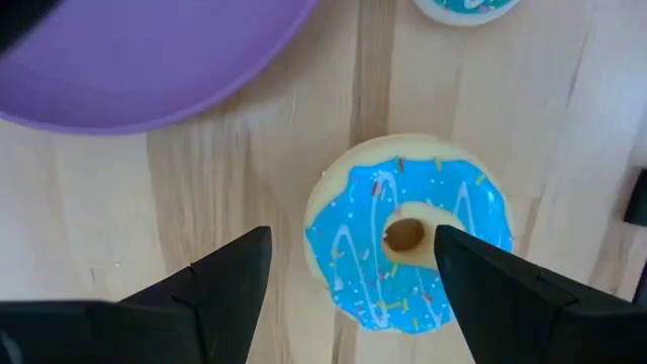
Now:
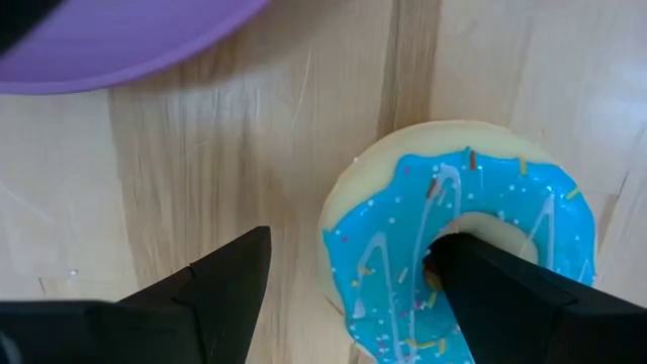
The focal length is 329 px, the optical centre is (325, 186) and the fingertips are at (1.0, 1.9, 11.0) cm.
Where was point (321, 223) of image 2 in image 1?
[305, 222]
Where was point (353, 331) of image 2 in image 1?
[336, 300]
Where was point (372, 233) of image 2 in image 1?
[338, 225]
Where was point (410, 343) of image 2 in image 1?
[381, 304]
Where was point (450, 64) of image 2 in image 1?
[401, 96]
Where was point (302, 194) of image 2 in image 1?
[292, 199]
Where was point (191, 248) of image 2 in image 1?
[207, 246]
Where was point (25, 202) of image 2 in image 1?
[82, 210]
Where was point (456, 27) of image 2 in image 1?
[404, 70]
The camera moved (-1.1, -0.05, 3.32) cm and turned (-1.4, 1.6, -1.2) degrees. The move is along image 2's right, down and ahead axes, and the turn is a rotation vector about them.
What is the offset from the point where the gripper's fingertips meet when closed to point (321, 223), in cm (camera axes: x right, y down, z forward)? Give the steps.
In image 1: (305, 222)
Lens distortion: small
With the camera's turn undone = (305, 222) rotated by (1.4, -1.6, 1.2) degrees = (295, 213)
Parallax in x = 295 - 321 = -26 px
Pixels from centre = 295 - 325 = -30 px
Depth = (focal length * move right - pixels from centre * move ahead) / parallax = (329 * (-1.1) - (-30) * 3.32) / (-26) = (-361.9 - (-99.6)) / (-26) = -262.3 / (-26) = 10.1 cm
Right of the camera = (x - centre x) * depth / focal length = (321 - 325) * 10.1 / 329 = -0.1 cm
Down from the camera = (y - centre y) * depth / focal length = (223 - 186) * 10.1 / 329 = 1.1 cm
Offset = (right, down, depth) - fingertips = (-0.1, 1.1, 10.1) - (1.0, 1.9, 11.0) = (-1.1, -0.8, -0.9) cm
Between the fingers? yes
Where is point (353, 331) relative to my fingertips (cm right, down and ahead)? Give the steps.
In image 1: (336, 300)
Lens distortion: small
With the camera's turn undone = (336, 300) rotated by (1.4, -1.6, 1.2) degrees = (324, 291)
Parallax in y = 291 - 331 = -40 px
Pixels from centre = 291 - 186 = 105 px
Depth = (focal length * move down - pixels from centre * move ahead) / parallax = (329 * (-0.05) - 105 * 3.32) / (-40) = (-16.45 - 348.6) / (-40) = -365.05 / (-40) = 9.1 cm
Right of the camera = (x - centre x) * depth / focal length = (353 - 325) * 9.1 / 329 = 0.8 cm
Down from the camera = (y - centre y) * depth / focal length = (331 - 186) * 9.1 / 329 = 4.0 cm
Offset = (right, down, depth) - fingertips = (0.8, 4.0, 9.1) - (1.0, 1.9, 11.0) = (-0.2, 2.1, -1.9) cm
Between the fingers? maybe
